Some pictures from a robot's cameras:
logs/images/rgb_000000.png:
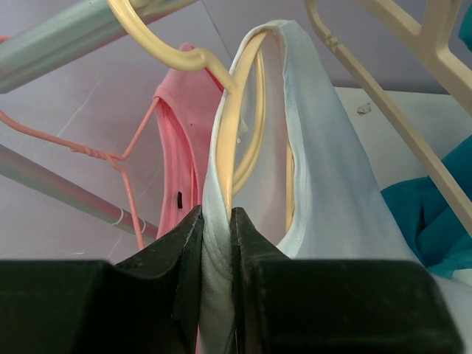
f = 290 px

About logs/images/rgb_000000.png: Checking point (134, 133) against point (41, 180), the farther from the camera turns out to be point (134, 133).
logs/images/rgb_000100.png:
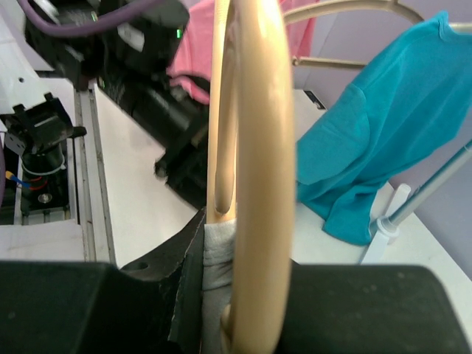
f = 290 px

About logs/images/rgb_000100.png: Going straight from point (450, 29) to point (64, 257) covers 24.2 inches.
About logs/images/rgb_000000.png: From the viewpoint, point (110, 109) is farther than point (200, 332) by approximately 12.9 inches.
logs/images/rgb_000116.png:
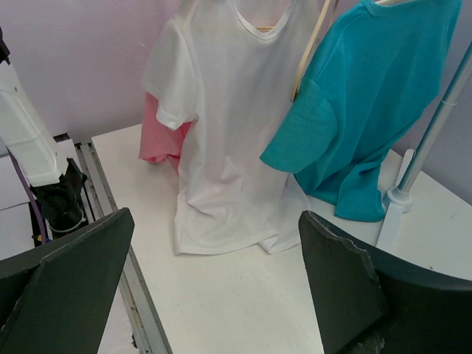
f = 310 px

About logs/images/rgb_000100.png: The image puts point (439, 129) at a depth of 21.6 inches.
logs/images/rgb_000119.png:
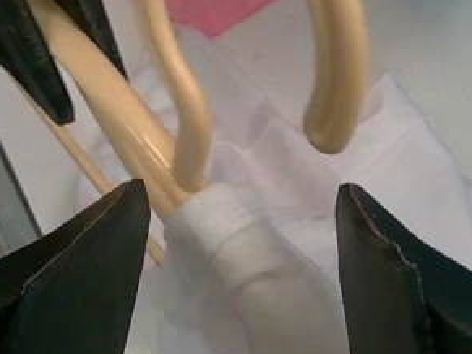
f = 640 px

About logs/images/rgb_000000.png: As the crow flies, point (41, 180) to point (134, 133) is 10.2 inches.
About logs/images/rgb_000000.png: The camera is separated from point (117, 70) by 17.0 inches.
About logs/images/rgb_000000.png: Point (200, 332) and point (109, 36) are 5.3 inches apart.
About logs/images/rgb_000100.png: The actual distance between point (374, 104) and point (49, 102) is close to 18.3 inches.
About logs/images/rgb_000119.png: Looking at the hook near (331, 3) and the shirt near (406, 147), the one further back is the shirt.
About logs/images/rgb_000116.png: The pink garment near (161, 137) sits 24.2 inches from the camera.
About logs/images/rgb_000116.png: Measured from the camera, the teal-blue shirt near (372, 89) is 21.4 inches away.
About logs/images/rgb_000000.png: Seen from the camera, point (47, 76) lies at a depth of 13.8 inches.
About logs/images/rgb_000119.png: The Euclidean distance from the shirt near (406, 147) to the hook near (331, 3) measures 14.0 inches.
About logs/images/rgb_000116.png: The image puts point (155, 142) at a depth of 24.7 inches.
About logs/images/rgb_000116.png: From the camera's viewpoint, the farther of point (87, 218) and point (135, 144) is point (135, 144).
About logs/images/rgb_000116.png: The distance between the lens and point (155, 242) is 24.0 inches.
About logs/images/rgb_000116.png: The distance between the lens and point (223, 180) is 24.8 inches.
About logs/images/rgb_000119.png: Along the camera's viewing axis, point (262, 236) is 6.0 inches out.
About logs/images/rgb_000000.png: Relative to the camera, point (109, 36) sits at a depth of 5.2 inches.
